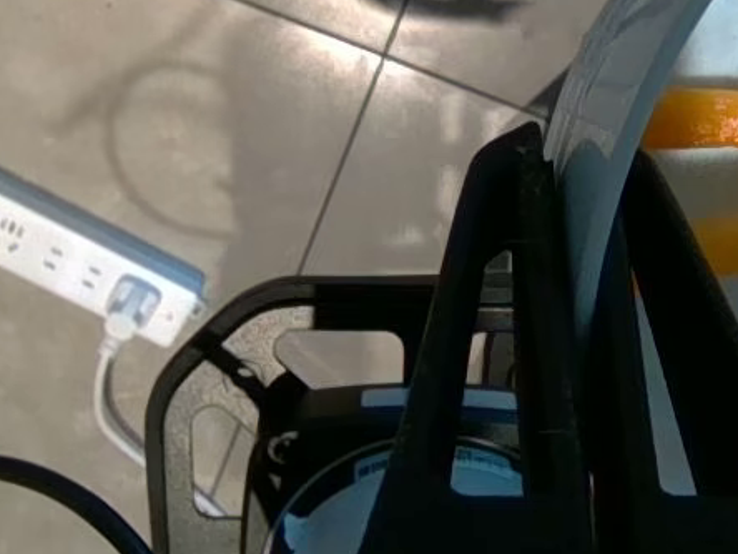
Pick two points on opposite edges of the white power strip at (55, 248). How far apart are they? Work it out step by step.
Actual span ~ 6.4 cm
Edges: (36, 285), (77, 207)
Apparent span = sqrt((77 - 36)**2 + (285 - 207)**2) = 88 px
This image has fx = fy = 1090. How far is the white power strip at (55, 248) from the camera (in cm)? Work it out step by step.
Depth = focal length * actual span / apparent span = 1090 * 6.4 / 88 = 79.3 cm
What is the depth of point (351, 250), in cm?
81.4
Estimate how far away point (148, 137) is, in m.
0.773
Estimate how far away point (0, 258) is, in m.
0.775
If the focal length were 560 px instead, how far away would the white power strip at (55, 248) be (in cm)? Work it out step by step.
Depth = focal length * actual span / apparent span = 560 * 6.4 / 88 = 40.7 cm
